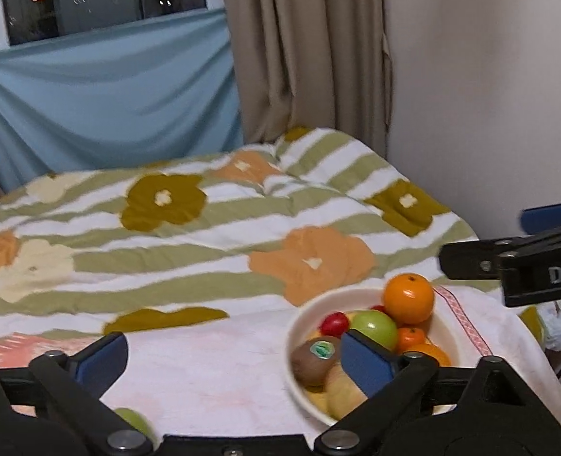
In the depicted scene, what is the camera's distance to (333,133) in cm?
121.7

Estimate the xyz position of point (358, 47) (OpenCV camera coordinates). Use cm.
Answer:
(33.5, -73.9, 133.5)

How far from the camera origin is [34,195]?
1093 mm

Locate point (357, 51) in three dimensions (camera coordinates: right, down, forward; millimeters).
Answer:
(333, -722, 1343)

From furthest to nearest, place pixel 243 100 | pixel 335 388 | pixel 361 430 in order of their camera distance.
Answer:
pixel 243 100
pixel 335 388
pixel 361 430

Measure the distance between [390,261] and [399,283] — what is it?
0.443 meters

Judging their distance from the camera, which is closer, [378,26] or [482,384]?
[482,384]

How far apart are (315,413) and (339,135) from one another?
3.431ft

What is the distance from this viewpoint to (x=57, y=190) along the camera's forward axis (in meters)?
1.083

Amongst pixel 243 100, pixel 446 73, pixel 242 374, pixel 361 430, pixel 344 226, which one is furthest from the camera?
pixel 243 100

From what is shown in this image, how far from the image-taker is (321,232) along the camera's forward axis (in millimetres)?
882

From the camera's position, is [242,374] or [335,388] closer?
[335,388]

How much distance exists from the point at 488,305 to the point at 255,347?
12.54 inches

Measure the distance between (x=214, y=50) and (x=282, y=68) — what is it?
35.5 cm

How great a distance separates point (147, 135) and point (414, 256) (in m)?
1.163

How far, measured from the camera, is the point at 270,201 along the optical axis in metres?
0.953

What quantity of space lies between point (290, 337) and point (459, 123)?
3.415 feet

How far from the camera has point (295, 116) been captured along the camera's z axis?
4.199 feet

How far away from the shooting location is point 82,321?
26.48 inches

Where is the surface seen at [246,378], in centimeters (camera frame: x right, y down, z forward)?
(-3.4, 15.9, 36.0)

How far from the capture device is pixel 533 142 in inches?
31.51

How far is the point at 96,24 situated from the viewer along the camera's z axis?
116.3 centimetres

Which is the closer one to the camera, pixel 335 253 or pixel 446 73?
pixel 335 253
